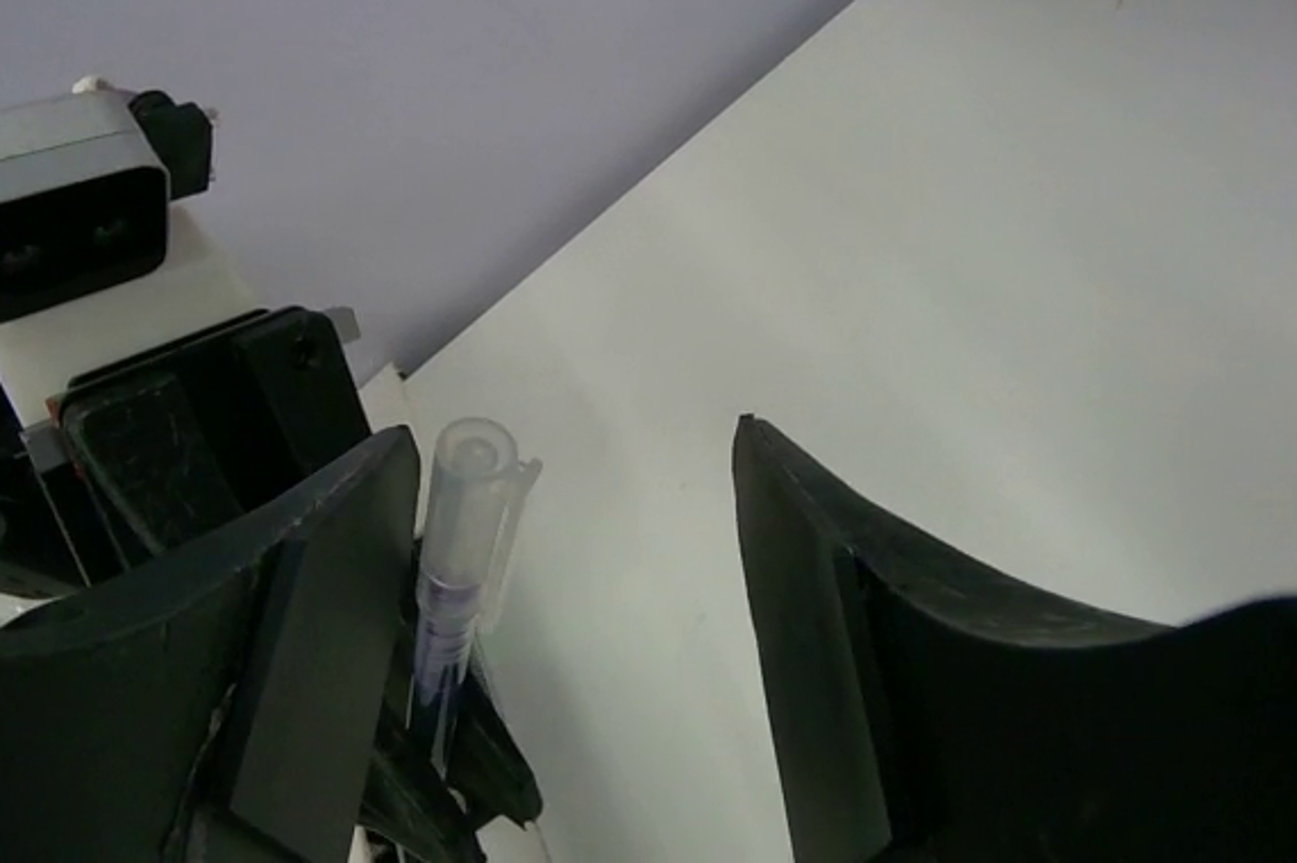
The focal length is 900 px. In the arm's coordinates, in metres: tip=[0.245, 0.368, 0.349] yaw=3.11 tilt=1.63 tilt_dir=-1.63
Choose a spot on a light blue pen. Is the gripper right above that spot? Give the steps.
Light blue pen: pixel (478, 539)
Where the gripper would land: (1010, 854)
Error right in the picture ≈ -0.019 m
Error up in the picture ≈ -0.013 m (measured parallel to the ground, though from here the point appears above the landing spot)
Picture right, in the arm's axes = (cos(yaw), sin(yaw)) = (cos(3.11), sin(3.11)) = (-1.000, 0.032)
Picture up, in the arm's axes = (-sin(yaw), cos(yaw)) = (-0.032, -1.000)
Move = error right * picture right + error up * picture up = -0.019 * (-1.000, 0.032) + (-0.013) * (-0.032, -1.000) = (0.019, 0.012) m
Goal = tip + move = (0.245, 0.368) + (0.019, 0.012) = (0.264, 0.380) m
Distance to move = sqrt(0.019^2 + 0.012^2) = 0.022 m
Lined up (within 0.02 m)? 0.022 >= 0.02, so no
